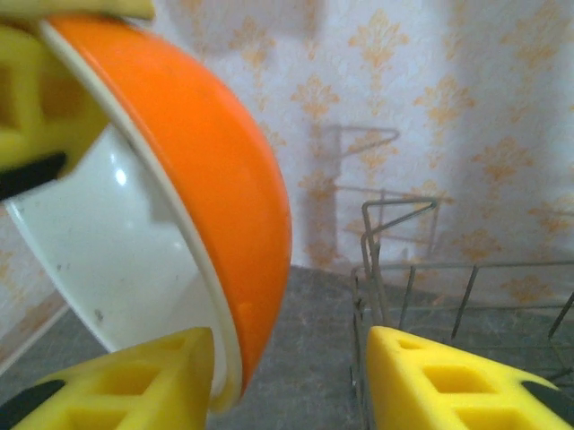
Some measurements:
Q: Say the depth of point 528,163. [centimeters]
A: Roughly 37.5 centimeters from the viewpoint.
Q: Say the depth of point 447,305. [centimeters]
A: Roughly 50.0 centimeters from the viewpoint.
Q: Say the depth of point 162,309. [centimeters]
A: Roughly 14.1 centimeters from the viewpoint.
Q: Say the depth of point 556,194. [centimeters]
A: Roughly 38.4 centimeters from the viewpoint.
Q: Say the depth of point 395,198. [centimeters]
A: Roughly 45.8 centimeters from the viewpoint.
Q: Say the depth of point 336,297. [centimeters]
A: Roughly 52.9 centimeters from the viewpoint.
